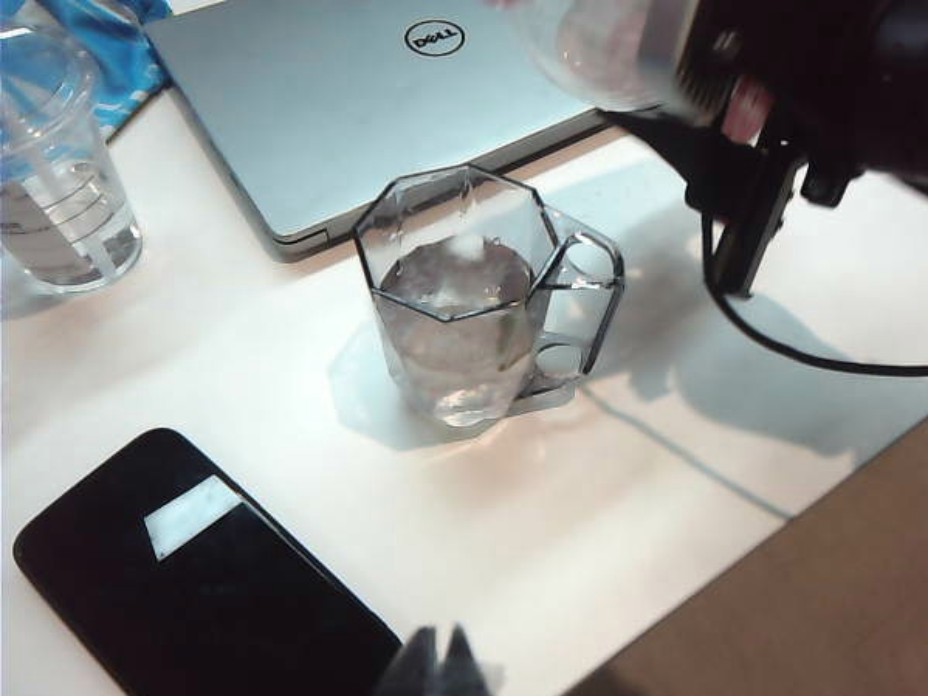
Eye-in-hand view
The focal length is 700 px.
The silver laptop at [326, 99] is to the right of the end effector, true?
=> no
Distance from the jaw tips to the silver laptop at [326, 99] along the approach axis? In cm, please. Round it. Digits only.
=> 40
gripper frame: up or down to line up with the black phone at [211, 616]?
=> down
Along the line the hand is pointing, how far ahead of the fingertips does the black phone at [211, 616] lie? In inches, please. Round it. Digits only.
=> 5
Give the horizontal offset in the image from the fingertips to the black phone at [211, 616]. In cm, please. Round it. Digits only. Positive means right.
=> -11
